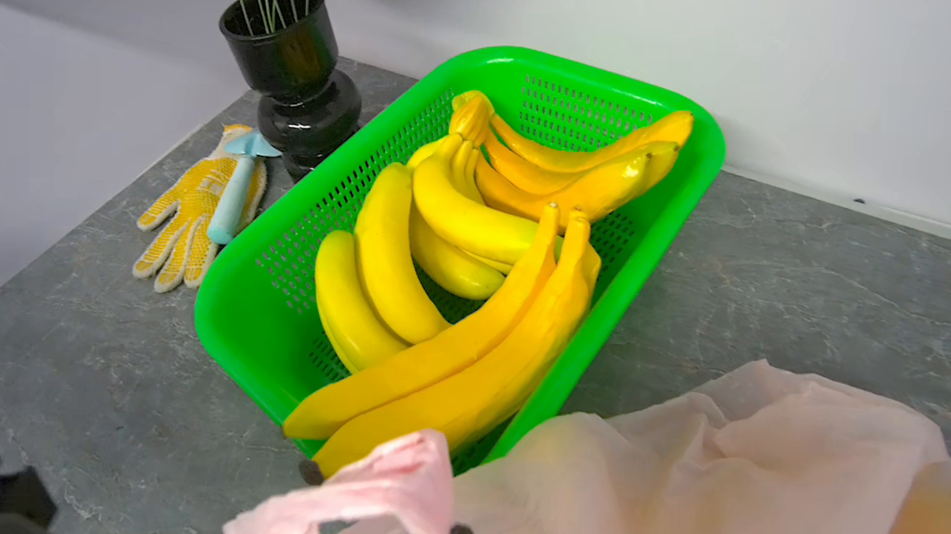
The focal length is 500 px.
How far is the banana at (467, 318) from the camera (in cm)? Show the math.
Real span ≈ 17.0 cm
Opposite edges: (316, 438), (551, 253)
Apparent span = √((551 − 316)² + (438 − 253)²) = 299 px
Depth = focal length × real span ÷ apparent span = 500 × 17.0 ÷ 299 = 28.4 cm
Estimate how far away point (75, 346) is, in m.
0.477
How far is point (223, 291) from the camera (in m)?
0.354
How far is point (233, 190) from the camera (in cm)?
52.3
